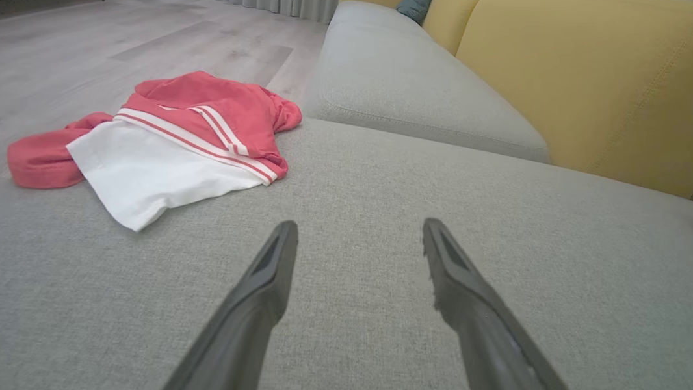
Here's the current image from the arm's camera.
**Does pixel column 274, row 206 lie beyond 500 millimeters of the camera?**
nope

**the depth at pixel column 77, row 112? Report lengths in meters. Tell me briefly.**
Pixel column 77, row 112 has a depth from the camera of 1.049 meters.

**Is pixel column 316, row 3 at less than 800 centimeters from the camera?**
yep

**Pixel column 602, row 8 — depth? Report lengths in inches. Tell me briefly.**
Seen from the camera, pixel column 602, row 8 lies at a depth of 27.5 inches.

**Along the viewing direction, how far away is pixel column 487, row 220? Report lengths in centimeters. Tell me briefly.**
Seen from the camera, pixel column 487, row 220 lies at a depth of 31.5 centimeters.

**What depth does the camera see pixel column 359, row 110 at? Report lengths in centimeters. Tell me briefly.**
In this image, the depth of pixel column 359, row 110 is roughly 63.4 centimeters.

